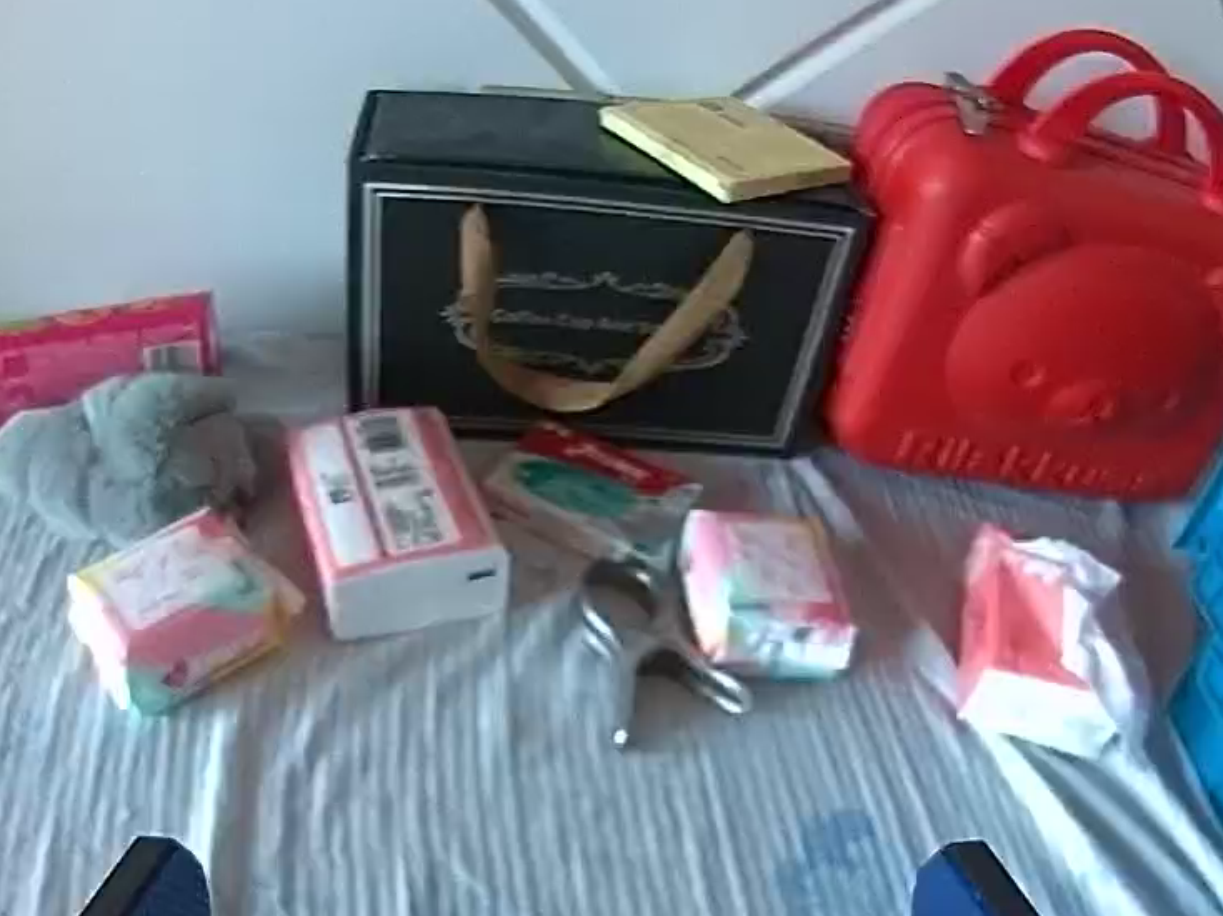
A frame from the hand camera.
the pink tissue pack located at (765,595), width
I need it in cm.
8.1 cm

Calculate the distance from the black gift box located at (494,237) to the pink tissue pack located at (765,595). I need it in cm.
23.0 cm

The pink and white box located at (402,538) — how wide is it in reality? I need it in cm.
8.6 cm

